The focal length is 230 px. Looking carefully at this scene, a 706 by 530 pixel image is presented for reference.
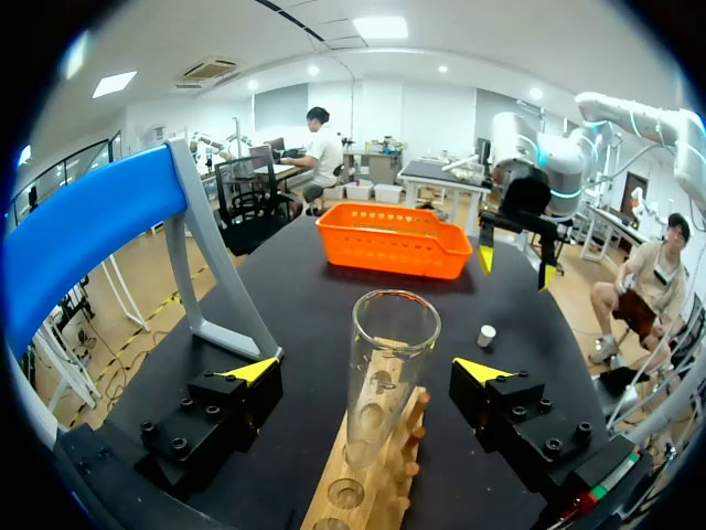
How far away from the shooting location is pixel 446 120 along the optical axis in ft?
12.766

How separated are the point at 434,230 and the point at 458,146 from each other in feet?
15.875

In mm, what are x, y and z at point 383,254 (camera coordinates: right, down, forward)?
(35, -39, 426)

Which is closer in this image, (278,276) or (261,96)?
(278,276)

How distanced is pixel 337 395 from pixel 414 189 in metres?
1.679

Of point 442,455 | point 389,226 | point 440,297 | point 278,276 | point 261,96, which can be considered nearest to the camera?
point 442,455

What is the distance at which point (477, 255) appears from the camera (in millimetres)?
528

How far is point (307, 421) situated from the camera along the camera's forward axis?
0.208m

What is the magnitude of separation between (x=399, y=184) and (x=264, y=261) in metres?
3.784

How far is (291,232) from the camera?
603mm

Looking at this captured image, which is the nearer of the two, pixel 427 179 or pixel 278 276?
pixel 278 276

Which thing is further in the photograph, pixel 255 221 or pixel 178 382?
pixel 255 221

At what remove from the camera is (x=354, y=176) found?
373.6cm

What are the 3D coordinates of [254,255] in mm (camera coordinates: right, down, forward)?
(-250, -46, 493)

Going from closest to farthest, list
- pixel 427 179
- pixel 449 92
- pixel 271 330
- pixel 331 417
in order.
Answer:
pixel 331 417, pixel 271 330, pixel 427 179, pixel 449 92

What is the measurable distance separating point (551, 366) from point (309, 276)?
44.7 centimetres

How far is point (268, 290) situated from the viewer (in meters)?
0.391

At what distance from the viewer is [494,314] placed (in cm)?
35.3

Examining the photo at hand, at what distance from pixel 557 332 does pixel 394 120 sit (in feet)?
16.657

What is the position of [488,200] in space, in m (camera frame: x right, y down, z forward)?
(2.484, -1.509, 4.048)

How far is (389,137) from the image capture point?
3.486 meters

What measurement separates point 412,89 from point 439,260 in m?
5.118

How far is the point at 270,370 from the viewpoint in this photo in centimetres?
9.1
